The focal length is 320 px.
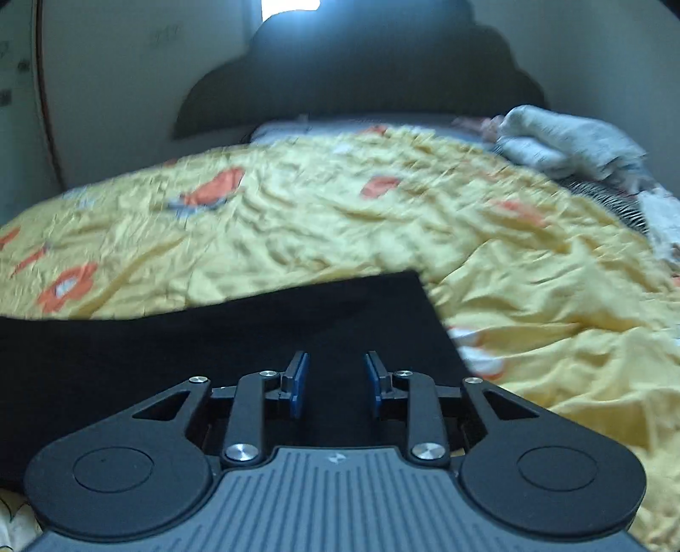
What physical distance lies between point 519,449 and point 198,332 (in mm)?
210

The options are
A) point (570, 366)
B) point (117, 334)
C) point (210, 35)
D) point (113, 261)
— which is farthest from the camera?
point (210, 35)

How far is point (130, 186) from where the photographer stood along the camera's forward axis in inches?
22.22

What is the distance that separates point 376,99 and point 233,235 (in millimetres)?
1294

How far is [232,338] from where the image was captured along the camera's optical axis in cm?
20.6

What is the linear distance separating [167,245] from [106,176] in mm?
1507

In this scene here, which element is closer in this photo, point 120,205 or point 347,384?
point 347,384

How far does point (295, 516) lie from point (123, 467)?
3.3 centimetres

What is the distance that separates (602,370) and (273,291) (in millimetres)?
245

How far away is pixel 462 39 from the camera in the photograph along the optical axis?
1.135m

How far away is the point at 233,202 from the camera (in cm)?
40.9

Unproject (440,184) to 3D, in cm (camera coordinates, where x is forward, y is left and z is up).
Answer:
(42.0, -14.6, 14.3)

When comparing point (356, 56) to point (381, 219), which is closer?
point (381, 219)

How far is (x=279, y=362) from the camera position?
188 mm

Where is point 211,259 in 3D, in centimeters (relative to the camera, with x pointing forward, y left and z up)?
(29.3, 12.4, 2.5)

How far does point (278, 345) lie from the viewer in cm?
20.1

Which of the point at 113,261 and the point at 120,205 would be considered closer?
the point at 113,261

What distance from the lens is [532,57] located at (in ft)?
3.896

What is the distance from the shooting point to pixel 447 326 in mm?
203

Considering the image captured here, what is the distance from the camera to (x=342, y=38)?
3.651 ft

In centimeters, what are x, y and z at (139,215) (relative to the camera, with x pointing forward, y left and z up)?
(41.2, 30.4, 10.7)

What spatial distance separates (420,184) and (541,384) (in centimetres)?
33.3

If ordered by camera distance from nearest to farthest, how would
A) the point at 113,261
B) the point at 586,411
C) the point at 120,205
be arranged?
the point at 586,411 → the point at 113,261 → the point at 120,205
